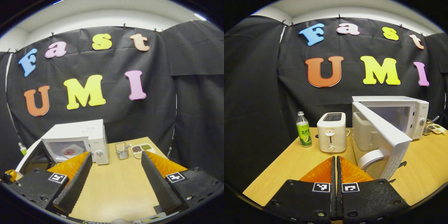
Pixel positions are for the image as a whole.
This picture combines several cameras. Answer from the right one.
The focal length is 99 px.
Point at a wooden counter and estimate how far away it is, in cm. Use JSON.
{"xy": [286, 168], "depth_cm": 29.8}
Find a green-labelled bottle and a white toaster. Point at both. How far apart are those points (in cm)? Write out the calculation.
Green-labelled bottle: at (303, 130), depth ~ 43.6 cm
White toaster: at (331, 131), depth ~ 38.4 cm
Difference across the image ~ 13.5 cm
Depth difference = 43.6 - 38.4 = 5.2 cm
Total distance = sqrt(difference across the image**2 + depth difference**2) = sqrt(13.5**2 + 5.2**2) = 14.5 cm
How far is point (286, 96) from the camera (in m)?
0.71
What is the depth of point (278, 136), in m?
0.69
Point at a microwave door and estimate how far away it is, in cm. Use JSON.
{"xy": [386, 140], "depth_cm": 11.5}
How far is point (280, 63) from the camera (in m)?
0.64
